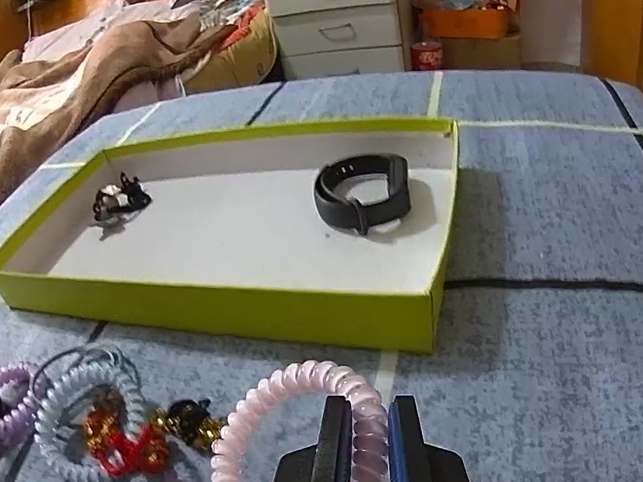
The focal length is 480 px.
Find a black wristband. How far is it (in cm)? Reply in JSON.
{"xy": [344, 213], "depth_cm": 24.3}
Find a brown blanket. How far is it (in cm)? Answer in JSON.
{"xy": [63, 104], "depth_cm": 83.3}
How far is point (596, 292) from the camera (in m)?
0.198
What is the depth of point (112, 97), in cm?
75.7
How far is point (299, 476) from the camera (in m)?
0.089
